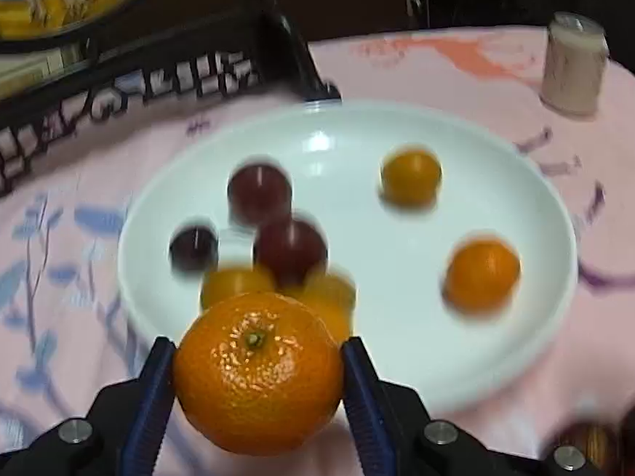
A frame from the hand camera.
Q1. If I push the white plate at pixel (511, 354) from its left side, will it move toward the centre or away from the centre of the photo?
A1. away from the centre

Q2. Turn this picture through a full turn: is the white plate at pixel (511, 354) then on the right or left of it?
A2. right

